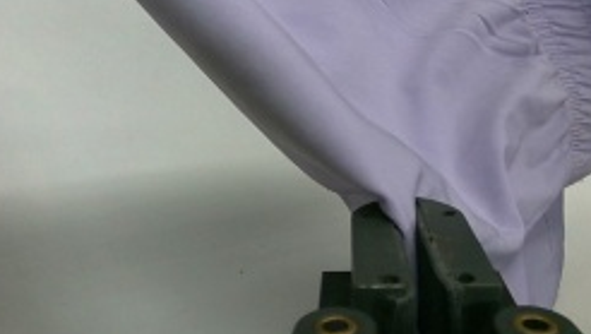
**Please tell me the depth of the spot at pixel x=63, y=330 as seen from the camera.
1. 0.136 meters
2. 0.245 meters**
2

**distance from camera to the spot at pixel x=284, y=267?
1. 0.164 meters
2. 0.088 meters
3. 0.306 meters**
3

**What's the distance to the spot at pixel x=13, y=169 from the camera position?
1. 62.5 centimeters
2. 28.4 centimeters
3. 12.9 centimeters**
2

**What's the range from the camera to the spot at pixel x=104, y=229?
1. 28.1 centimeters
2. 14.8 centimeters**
1

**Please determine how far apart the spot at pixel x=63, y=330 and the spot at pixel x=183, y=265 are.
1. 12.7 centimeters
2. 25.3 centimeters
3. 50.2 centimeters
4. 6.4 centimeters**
4

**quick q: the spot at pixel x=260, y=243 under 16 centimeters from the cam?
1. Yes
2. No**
2

